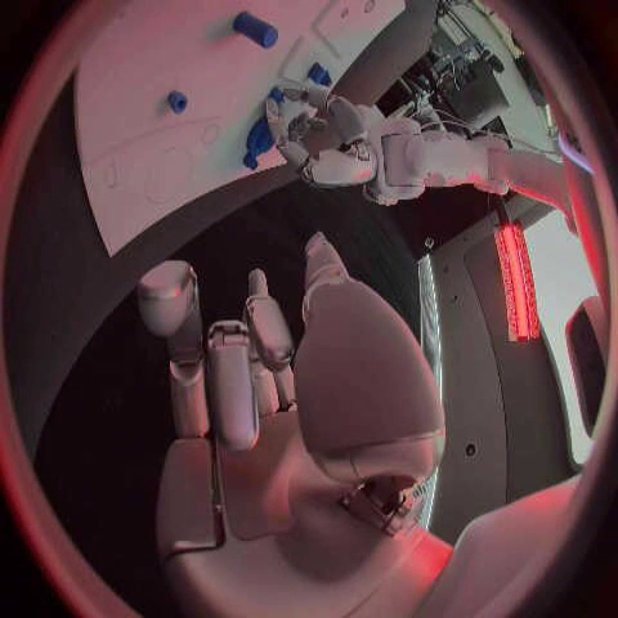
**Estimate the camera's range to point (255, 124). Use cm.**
19.2 cm.

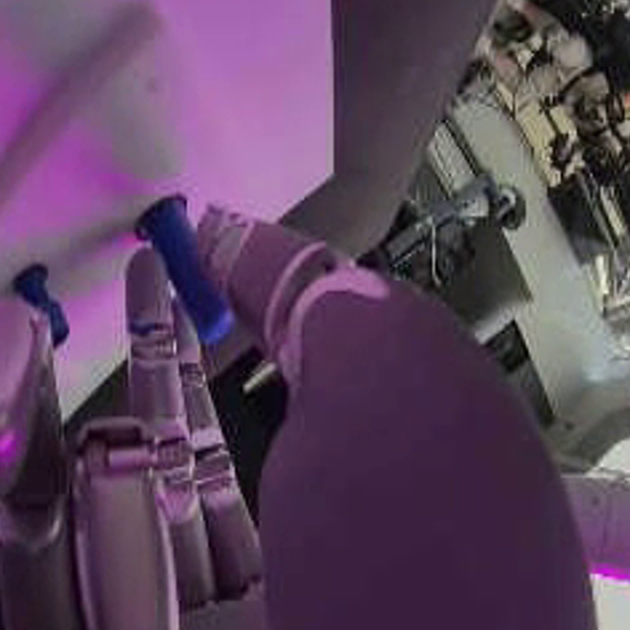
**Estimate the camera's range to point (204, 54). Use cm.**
9.1 cm.

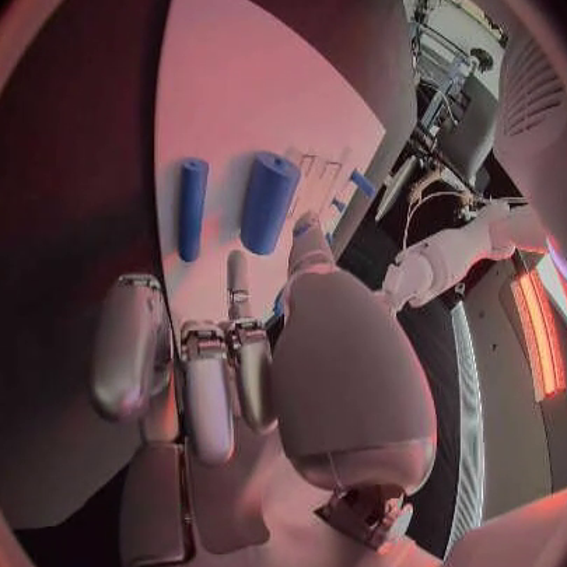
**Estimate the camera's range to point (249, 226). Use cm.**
14.1 cm.

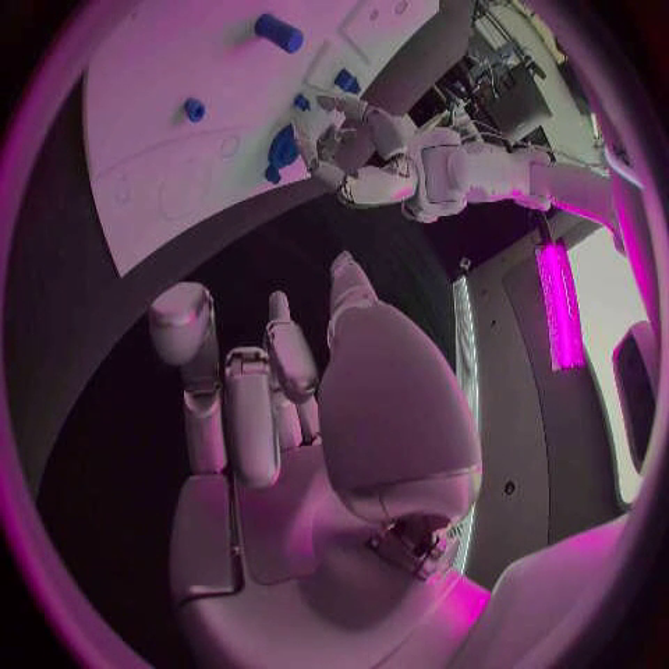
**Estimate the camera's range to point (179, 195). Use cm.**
14.0 cm.

